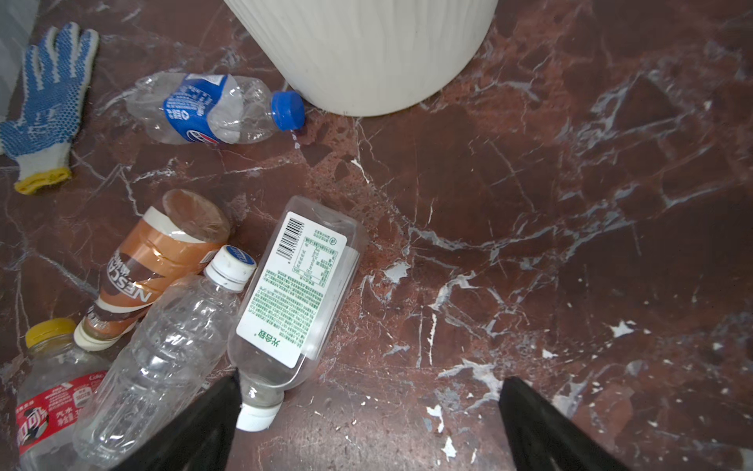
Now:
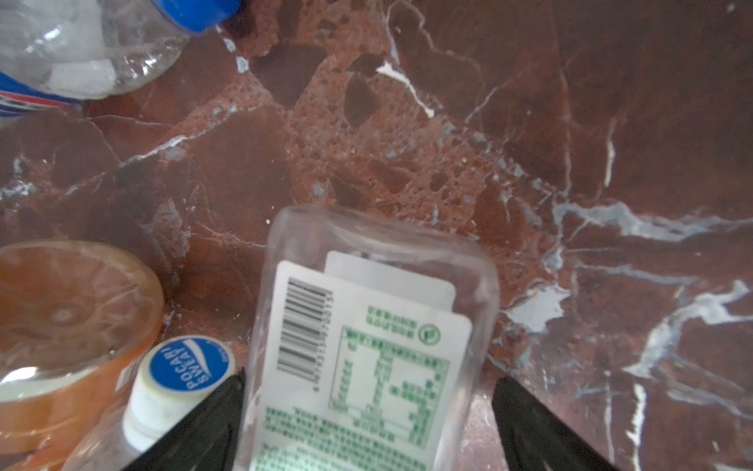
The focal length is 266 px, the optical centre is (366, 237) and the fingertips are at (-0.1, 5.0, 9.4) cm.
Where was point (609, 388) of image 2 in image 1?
[422, 314]
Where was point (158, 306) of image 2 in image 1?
[227, 234]
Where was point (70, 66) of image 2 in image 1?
[225, 130]
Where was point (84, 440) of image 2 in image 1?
[177, 280]
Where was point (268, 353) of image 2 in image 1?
[274, 246]
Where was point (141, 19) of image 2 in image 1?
[262, 121]
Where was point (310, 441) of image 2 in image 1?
[281, 286]
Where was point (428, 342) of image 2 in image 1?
[332, 244]
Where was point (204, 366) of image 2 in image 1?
[245, 258]
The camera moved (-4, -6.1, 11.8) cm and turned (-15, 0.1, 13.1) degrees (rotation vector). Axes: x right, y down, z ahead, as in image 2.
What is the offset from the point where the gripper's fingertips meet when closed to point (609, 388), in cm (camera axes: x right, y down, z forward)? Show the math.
In image 1: (422, 314)
Lens distortion: small
Without the rotation = (422, 314) rotated by (15, -0.1, -13.1) degrees = (427, 229)
Shift in x = 427 - 609 = -182 px
Pixels from centre = 427 - 366 = 61 px
Depth = (focal length * move right - pixels from centre * move ahead) / shift = (266 * (-4) - 61 * 11.8) / (-182) = (-1064 - 719.8) / (-182) = -1783.8 / (-182) = 9.8 cm
Right of the camera ~ 9.0 cm
Down from the camera ~ 5.2 cm
Offset = (right, down, depth) - fingertips = (9.0, 5.2, 9.8) - (-0.1, 5.0, 9.4) = (9.1, 0.2, 0.4) cm
Between the fingers? no
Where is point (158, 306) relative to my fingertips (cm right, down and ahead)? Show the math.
In image 1: (227, 234)
Lens distortion: small
Without the rotation = (227, 234) rotated by (15, -0.1, -13.1) degrees = (218, 196)
Shift in y = 196 - 306 = -110 px
Pixels from centre = 196 - 237 = -41 px
Depth = (focal length * move down - pixels from centre * move ahead) / shift = (266 * (-6.1) - (-41) * 11.8) / (-110) = (-1622.6 - (-483.8)) / (-110) = -1138.8 / (-110) = 10.4 cm
Right of the camera ~ -8.2 cm
Down from the camera ~ 2.5 cm
Offset = (right, down, depth) - fingertips = (-8.2, 2.5, 10.4) - (-0.1, 5.0, 9.4) = (-8.1, -2.5, 1.0) cm
Between the fingers? no
